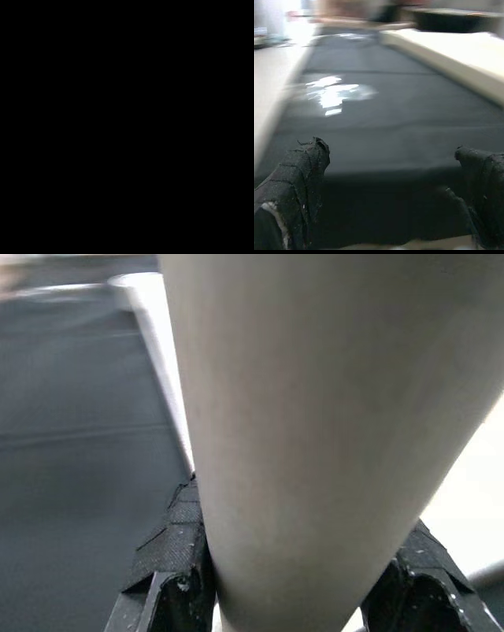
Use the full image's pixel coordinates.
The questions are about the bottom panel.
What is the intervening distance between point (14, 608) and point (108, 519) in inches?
2.48

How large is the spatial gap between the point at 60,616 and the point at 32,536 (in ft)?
0.19

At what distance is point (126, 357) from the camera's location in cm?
34.7

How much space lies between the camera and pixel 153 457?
0.24m

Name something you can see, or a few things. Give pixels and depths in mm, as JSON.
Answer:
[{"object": "leg", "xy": [316, 411], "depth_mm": 45}]

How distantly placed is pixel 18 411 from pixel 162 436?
13.7 cm

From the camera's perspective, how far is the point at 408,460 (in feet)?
0.16

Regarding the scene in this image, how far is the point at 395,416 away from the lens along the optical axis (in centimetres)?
4.5

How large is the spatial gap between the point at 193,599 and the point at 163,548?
0.01 metres

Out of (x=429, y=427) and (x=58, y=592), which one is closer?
(x=429, y=427)

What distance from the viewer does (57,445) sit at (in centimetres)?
25.7

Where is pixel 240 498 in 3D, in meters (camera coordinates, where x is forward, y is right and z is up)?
(0.053, -0.002, -0.009)

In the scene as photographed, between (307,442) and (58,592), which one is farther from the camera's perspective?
(58,592)

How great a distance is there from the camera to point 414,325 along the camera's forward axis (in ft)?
0.13

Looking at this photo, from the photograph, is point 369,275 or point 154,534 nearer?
point 369,275

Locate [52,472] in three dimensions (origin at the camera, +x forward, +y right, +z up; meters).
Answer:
(0.238, -0.149, -0.023)

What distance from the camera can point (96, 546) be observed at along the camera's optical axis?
199 millimetres

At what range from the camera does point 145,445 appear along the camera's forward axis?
0.833ft
